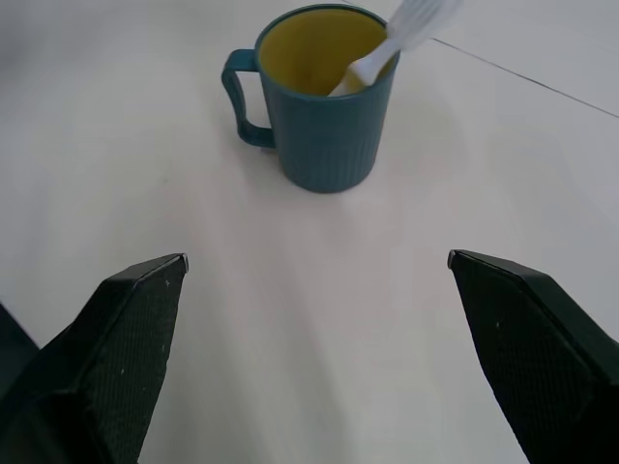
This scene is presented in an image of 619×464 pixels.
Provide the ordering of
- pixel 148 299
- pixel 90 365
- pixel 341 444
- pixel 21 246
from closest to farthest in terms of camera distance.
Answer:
1. pixel 90 365
2. pixel 148 299
3. pixel 341 444
4. pixel 21 246

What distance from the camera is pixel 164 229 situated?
259mm

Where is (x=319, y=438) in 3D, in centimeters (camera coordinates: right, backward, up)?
(0.8, -19.3, -10.6)

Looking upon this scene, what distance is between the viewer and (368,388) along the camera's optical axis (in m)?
0.20

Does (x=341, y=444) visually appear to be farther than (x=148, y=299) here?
Yes

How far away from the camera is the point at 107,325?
0.06m

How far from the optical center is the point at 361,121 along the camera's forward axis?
211mm

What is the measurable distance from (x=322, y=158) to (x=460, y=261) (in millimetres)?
144

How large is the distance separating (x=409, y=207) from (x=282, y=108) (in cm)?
10.8

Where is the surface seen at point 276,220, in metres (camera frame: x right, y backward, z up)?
(-0.019, -0.256, 0.007)

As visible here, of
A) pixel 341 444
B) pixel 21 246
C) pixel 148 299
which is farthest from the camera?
pixel 21 246

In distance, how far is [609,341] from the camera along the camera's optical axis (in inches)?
2.36

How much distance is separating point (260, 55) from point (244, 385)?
18.0 cm

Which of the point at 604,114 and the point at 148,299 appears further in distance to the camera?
the point at 604,114

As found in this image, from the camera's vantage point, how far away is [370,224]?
0.25 metres

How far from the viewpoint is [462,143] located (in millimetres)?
280

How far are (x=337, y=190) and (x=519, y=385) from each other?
19.8 centimetres

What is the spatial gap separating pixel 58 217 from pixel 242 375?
17.8 centimetres

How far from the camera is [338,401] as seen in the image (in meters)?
0.20

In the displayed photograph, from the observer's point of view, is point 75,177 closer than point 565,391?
No

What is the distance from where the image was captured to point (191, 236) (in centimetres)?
25.6

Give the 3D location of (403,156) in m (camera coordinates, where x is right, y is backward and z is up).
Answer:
(0.072, -0.275, 0.055)

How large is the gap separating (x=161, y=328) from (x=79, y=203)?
235mm
